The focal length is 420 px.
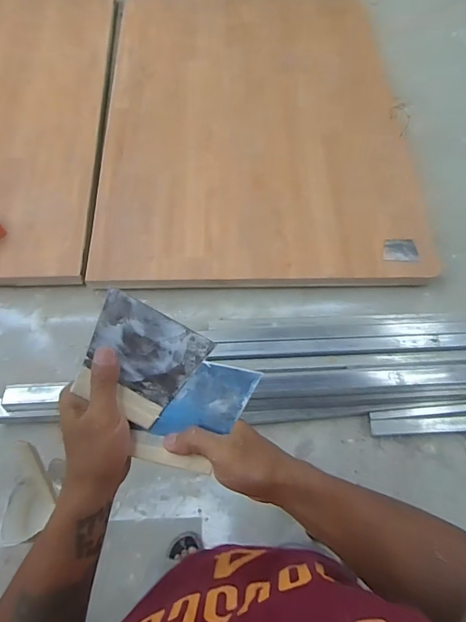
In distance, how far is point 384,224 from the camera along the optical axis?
1.940 meters

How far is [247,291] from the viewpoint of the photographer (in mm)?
1943

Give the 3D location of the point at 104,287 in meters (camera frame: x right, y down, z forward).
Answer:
(-0.530, -0.095, 1.738)

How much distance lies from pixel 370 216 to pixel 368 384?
2.591 ft

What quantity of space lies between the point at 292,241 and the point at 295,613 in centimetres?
176.2

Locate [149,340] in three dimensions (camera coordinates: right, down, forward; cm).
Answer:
(-7.7, 2.7, 39.0)

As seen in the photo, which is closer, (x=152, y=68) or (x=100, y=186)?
(x=100, y=186)

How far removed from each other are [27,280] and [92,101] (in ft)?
3.711

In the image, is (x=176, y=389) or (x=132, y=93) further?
(x=132, y=93)

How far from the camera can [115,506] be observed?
55.84 inches

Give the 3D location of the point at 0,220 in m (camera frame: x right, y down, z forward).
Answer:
(-0.995, -0.386, 1.799)

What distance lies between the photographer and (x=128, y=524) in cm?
138.7

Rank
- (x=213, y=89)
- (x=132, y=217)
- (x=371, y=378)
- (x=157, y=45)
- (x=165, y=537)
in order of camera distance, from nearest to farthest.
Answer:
(x=165, y=537), (x=371, y=378), (x=132, y=217), (x=213, y=89), (x=157, y=45)

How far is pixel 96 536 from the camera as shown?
382 millimetres

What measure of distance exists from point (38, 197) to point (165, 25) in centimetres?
127.3

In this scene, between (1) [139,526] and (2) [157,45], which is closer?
(1) [139,526]

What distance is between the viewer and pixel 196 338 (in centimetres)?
39.2

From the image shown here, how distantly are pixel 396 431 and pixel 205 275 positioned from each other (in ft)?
3.249

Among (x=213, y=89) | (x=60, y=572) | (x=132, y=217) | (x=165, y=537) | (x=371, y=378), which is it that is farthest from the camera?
(x=213, y=89)

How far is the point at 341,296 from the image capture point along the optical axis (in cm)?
201.2

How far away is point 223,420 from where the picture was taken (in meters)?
0.385

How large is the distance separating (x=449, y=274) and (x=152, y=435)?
185.7cm

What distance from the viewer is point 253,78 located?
2.070 m
